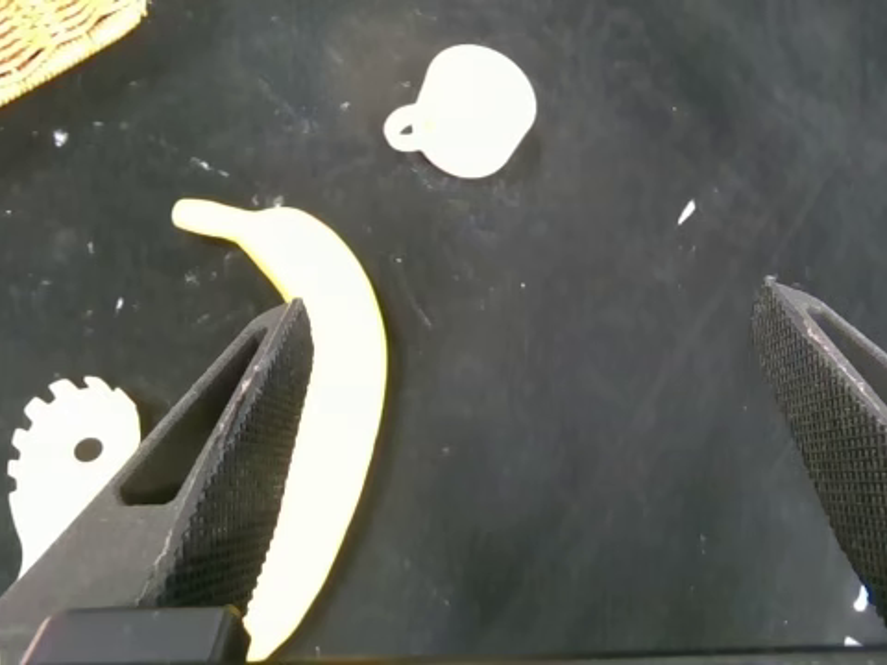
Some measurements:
If you read the image row by row starting at the top edge, which of the banana at <287, 241> or the small cup at <468, 120> comes up first? the small cup
Were the wrist camera rolled upside down about its lens axis, would the banana at <287, 241> show up to the right or left of the small cup at <468, 120>? right
To push the banana at <287, 241> away from the small cup at <468, 120>, which side of the banana at <287, 241> does my hand go on, left or right, from the camera's view? right
